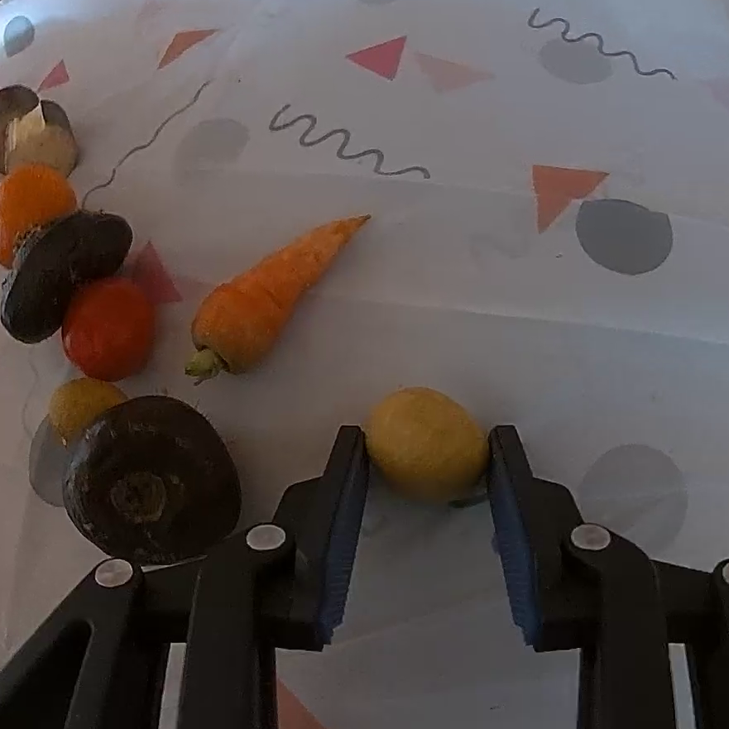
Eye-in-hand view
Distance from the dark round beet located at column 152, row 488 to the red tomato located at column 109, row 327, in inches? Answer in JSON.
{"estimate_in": 2}
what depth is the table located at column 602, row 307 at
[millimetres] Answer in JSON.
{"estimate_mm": 140}
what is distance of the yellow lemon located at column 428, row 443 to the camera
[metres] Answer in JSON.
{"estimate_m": 0.11}
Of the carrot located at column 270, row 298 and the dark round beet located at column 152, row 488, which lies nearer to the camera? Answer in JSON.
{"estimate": "dark round beet"}
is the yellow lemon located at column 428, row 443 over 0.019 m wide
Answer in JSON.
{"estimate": true}
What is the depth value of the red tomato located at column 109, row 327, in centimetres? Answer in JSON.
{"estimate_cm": 12}
